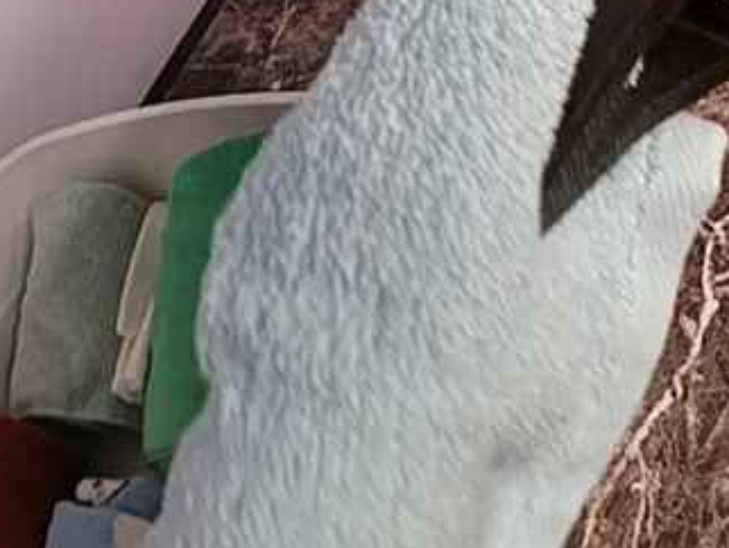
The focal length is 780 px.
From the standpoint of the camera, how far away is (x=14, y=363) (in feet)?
1.254

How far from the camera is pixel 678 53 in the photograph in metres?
0.127

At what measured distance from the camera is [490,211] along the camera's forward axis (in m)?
0.103

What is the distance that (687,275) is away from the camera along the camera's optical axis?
0.369 m

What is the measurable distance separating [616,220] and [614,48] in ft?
0.112

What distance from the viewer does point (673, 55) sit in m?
0.127

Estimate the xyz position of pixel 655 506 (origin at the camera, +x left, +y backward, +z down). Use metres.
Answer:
(-0.129, -0.315, 0.099)

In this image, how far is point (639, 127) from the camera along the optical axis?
0.408 ft

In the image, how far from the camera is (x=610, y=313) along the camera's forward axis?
5.26 inches

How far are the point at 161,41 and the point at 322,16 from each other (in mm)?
128

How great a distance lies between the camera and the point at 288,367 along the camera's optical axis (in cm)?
10.5

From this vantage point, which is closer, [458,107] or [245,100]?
[458,107]

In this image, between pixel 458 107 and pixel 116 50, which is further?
pixel 116 50

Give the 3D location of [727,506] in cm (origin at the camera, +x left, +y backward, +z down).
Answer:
(-16.2, -30.7, 9.8)

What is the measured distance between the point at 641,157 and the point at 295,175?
0.209 feet

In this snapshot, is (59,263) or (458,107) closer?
(458,107)

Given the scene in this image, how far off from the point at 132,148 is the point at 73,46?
0.399 feet

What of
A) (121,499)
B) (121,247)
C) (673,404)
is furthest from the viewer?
(121,247)

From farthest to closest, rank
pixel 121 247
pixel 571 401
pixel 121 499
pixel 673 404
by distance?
pixel 121 247
pixel 673 404
pixel 121 499
pixel 571 401

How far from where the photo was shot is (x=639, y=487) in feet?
1.054

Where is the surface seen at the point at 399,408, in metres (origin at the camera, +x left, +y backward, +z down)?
(-0.005, -0.105, 0.018)

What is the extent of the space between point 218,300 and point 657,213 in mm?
79

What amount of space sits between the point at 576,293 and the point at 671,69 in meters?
0.043
